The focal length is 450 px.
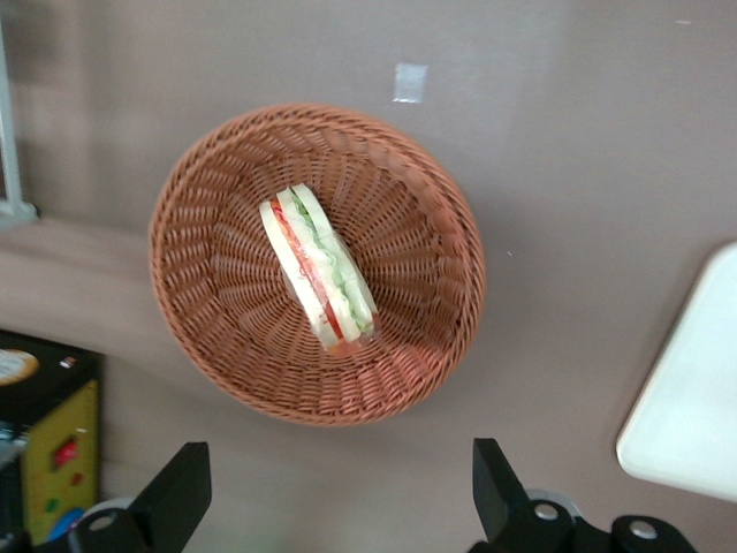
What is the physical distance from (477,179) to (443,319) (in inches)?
5.15

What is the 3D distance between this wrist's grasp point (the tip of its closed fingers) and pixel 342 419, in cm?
28.0

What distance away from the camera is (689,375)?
1.457 feet

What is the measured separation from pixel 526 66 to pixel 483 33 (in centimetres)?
4.5

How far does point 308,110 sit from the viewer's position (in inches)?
13.35

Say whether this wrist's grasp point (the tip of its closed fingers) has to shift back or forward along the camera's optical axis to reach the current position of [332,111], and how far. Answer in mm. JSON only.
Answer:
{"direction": "forward", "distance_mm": 174}

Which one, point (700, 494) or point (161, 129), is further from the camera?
point (700, 494)

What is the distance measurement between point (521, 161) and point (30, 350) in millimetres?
539

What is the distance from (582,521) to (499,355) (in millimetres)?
368

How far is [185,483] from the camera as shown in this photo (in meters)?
0.127

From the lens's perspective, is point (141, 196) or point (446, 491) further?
point (446, 491)

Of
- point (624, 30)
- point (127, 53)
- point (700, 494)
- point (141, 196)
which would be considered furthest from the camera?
point (700, 494)

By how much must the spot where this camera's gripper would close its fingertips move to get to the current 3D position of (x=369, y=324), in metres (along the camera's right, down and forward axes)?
(0.010, -0.023, 0.161)

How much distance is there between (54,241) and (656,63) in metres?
0.587

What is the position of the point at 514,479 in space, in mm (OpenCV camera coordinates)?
(38, 52, 118)

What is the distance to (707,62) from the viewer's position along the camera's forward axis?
357 mm

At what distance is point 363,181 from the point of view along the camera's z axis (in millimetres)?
398

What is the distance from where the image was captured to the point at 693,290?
16.38 inches

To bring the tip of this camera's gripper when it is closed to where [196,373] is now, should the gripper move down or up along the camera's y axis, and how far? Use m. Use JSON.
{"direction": "down", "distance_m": 0.050}

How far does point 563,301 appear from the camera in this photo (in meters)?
0.434

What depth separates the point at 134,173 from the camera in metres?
0.431

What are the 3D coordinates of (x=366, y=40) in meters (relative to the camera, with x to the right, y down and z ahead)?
(-0.004, -0.204, 0.374)

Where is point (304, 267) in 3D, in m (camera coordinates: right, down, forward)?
(-0.053, -0.012, 0.349)

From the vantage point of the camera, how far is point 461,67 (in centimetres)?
37.4

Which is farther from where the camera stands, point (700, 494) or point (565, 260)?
point (700, 494)

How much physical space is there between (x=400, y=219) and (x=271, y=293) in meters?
0.145

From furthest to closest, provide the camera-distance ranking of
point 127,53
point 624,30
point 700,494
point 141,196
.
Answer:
point 700,494
point 141,196
point 127,53
point 624,30
